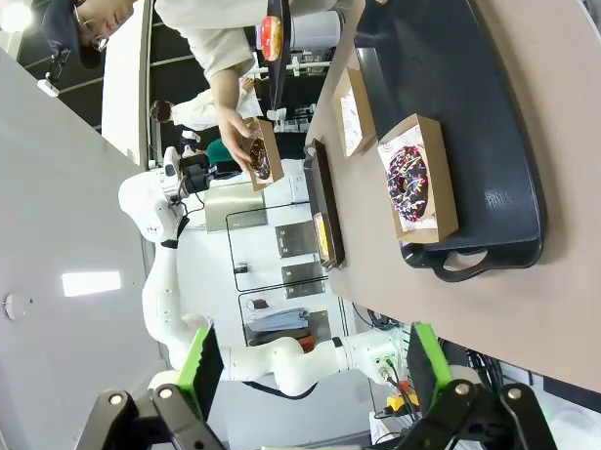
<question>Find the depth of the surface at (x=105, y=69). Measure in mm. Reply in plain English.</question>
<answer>The surface at (x=105, y=69) appears at a camera distance of 4042 mm.</answer>
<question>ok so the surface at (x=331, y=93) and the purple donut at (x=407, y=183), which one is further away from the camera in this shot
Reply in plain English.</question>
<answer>Between the surface at (x=331, y=93) and the purple donut at (x=407, y=183), the object deeper in the scene is the surface at (x=331, y=93).</answer>
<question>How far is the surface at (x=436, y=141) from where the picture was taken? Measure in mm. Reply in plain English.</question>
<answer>The distance from the camera to the surface at (x=436, y=141) comes out to 367 mm.</answer>
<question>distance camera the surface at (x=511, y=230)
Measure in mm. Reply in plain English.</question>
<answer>Seen from the camera, the surface at (x=511, y=230) lies at a depth of 283 mm.</answer>
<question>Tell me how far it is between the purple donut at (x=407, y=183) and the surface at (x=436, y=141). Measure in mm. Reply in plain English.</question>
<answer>Taking depth into account, the purple donut at (x=407, y=183) and the surface at (x=436, y=141) are 61 mm apart.</answer>
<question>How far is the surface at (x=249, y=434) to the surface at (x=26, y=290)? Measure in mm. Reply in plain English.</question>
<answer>Measured point to point, the surface at (x=249, y=434) and the surface at (x=26, y=290) are 3461 mm apart.</answer>
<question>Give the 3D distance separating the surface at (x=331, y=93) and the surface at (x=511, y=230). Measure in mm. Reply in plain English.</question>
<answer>From the surface at (x=331, y=93) to the surface at (x=511, y=230) it is 643 mm.</answer>
